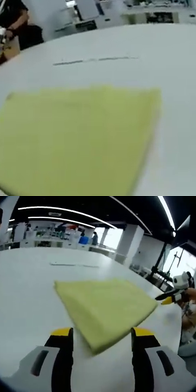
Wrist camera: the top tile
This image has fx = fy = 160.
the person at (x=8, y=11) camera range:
124.0 cm.
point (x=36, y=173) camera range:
16.9 cm.
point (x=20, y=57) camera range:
100.5 cm.
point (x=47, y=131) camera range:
23.2 cm.
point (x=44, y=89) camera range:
37.6 cm.
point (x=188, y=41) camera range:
47.4 cm.
